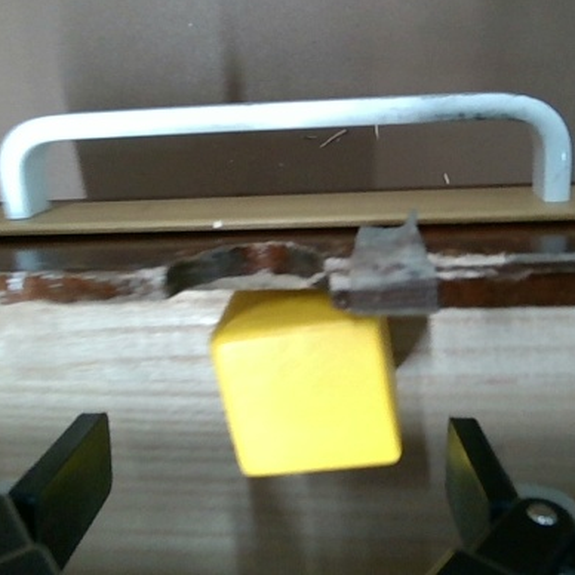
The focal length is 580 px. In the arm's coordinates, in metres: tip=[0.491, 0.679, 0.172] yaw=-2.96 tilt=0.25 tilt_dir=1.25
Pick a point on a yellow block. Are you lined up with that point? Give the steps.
Yellow block: at (304, 366)
Where the gripper would land: (289, 409)
Offset right in the image ~ 0.005 m
Offset up in the image ~ 0.015 m
Image right, in the arm's axes = (cos(yaw), sin(yaw)) = (cos(-2.96), sin(-2.96)) = (-0.984, -0.181)
Image up, in the arm's axes = (-sin(yaw), cos(yaw)) = (0.181, -0.984)
Move = offset right * image right + offset up * image up = 0.005 * (-0.984, -0.181) + 0.015 * (0.181, -0.984) = (-0.002, -0.016) m
Goal = tip + move = (0.491, 0.679) + (-0.002, -0.016) = (0.489, 0.663) m
Length of the move = sqrt((-0.002)**2 + (-0.016)**2) = 0.016 m
Lined up (within 0.02 m)? 0.016 < 0.02, so yes
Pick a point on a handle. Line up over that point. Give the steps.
Handle: at (20, 166)
Where the gripper would land: (289, 409)
Offset right in the image ~ -0.083 m
Offset up in the image ~ 0.070 m
Image right, in the arm's axes = (cos(yaw), sin(yaw)) = (cos(-2.96), sin(-2.96)) = (-0.984, -0.181)
Image up, in the arm's axes = (-sin(yaw), cos(yaw)) = (0.181, -0.984)
Move = offset right * image right + offset up * image up = -0.083 * (-0.984, -0.181) + 0.070 * (0.181, -0.984) = (0.094, -0.054) m
Goal = tip + move = (0.491, 0.679) + (0.094, -0.054) = (0.585, 0.625) m
Length of the move = sqrt(0.094**2 + (-0.054)**2) = 0.108 m
Lined up before moving (within 0.02 m)? 0.108 >= 0.02, so no
